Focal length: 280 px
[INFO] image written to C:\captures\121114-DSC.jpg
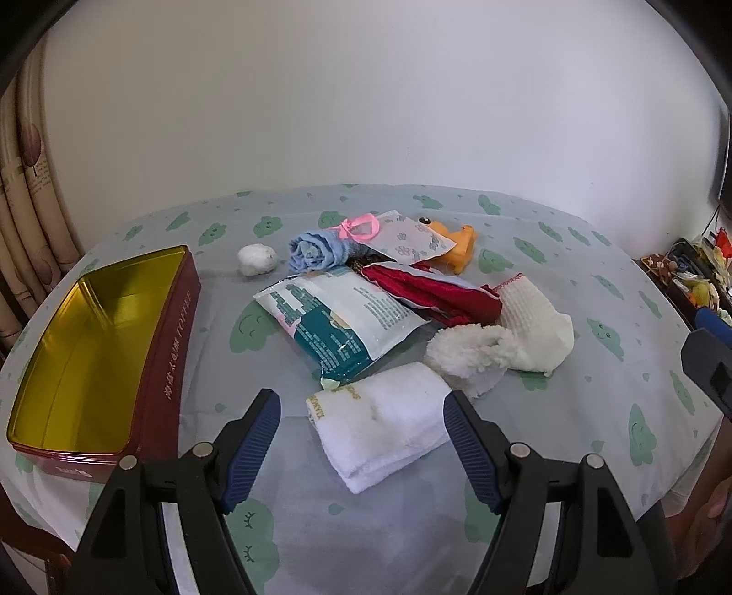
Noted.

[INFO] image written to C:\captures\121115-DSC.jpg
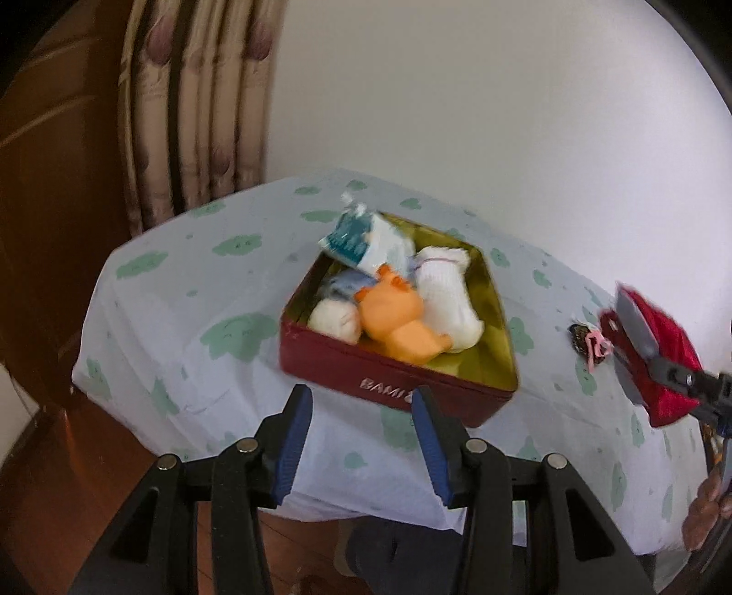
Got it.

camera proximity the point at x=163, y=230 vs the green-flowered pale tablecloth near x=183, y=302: the green-flowered pale tablecloth near x=183, y=302
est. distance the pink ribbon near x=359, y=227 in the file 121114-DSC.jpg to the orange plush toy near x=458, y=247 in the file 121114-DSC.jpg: 11.1 centimeters
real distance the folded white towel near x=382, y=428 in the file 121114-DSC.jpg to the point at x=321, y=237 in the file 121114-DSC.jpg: 18.8 centimeters
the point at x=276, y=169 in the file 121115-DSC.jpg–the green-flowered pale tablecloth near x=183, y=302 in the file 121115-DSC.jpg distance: 69.9 centimeters
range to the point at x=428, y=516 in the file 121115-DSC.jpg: 15.0 centimeters
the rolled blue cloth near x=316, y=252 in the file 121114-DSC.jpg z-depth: 26.2 centimeters
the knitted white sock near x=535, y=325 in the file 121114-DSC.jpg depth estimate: 20.4 centimeters
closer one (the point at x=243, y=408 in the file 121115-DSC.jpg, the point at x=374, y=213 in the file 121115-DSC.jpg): the point at x=243, y=408 in the file 121115-DSC.jpg
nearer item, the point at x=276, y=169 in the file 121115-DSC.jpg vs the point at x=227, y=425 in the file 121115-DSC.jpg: the point at x=227, y=425 in the file 121115-DSC.jpg
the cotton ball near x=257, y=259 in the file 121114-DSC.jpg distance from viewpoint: 28.2 centimeters
